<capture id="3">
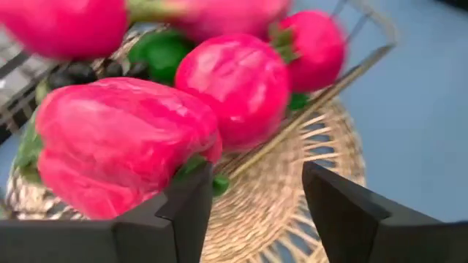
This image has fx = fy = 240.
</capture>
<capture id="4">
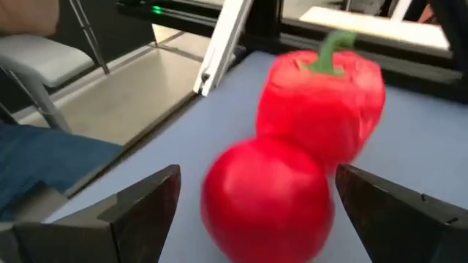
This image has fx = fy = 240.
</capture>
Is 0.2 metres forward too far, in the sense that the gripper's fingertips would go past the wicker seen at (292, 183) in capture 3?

Yes

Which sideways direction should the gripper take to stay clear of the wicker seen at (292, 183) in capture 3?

Left

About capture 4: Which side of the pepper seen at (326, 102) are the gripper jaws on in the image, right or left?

Left

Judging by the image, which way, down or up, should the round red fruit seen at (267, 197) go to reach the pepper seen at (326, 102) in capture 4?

Up

